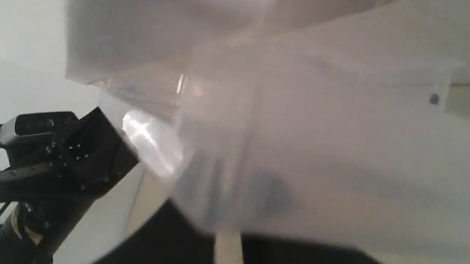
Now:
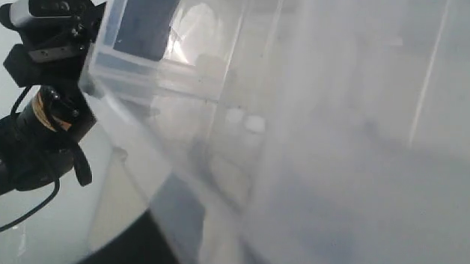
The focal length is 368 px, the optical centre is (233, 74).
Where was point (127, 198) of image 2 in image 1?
out of view
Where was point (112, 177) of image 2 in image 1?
hidden
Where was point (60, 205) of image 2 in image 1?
out of view
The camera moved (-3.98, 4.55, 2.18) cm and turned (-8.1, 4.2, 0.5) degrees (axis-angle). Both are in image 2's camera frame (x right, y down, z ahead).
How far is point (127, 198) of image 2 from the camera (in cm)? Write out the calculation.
Same point in image 1: out of view, so can't triangulate
Depth by eye ≈ 71.7 cm
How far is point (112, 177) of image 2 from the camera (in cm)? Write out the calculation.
Same point in image 1: hidden, so can't triangulate
Depth by eye ≈ 84.3 cm
